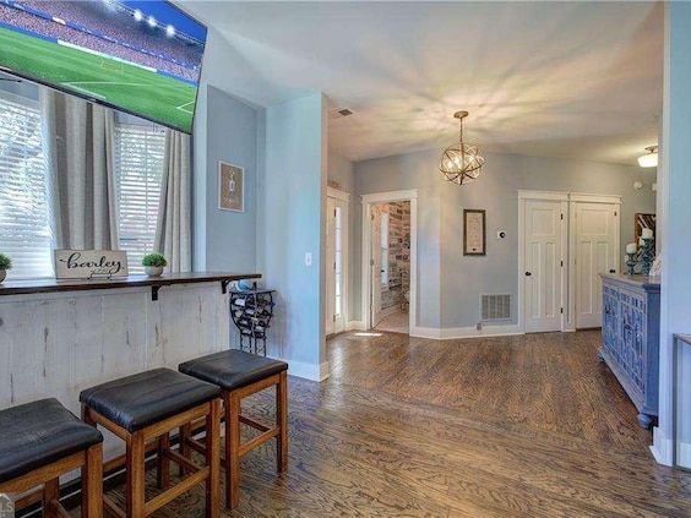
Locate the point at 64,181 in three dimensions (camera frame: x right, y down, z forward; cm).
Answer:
(-192, -52, 214)

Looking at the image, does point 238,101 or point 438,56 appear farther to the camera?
point 238,101

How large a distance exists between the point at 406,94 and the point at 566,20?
128 cm

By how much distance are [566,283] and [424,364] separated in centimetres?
310

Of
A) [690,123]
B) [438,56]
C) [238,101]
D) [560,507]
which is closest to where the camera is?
[560,507]

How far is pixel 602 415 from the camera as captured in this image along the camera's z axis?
2517 mm

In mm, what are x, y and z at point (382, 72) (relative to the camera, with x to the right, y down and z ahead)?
(300, -1538, 2727)

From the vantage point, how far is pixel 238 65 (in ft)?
8.70

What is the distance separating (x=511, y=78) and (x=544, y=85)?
1.20 ft

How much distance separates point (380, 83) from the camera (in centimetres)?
291

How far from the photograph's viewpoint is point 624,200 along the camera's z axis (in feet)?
18.3

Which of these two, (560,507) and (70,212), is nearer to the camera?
(560,507)

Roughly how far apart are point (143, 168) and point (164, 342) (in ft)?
5.25

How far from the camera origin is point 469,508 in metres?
1.55

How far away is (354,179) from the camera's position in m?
5.40

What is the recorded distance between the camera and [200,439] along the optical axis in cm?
205

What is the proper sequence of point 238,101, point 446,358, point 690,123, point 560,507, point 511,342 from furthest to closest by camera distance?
point 511,342 > point 446,358 > point 238,101 > point 690,123 > point 560,507

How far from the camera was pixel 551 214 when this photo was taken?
17.1 ft

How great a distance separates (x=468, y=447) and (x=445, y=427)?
237 millimetres

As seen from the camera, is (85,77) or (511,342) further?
(511,342)

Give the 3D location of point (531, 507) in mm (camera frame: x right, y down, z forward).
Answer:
(860, 1160, 1573)

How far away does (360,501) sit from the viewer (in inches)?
61.8

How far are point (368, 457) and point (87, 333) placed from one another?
1.62 m
